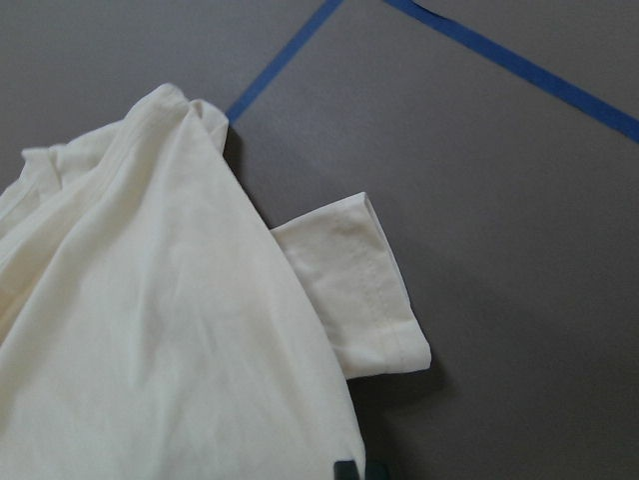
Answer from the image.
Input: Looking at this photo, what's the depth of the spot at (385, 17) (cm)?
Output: 27.1 centimeters
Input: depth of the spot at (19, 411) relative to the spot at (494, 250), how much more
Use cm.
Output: 3.4 centimeters
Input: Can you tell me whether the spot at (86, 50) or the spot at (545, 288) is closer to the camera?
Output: The spot at (545, 288)
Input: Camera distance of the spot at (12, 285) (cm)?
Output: 27.3 centimeters
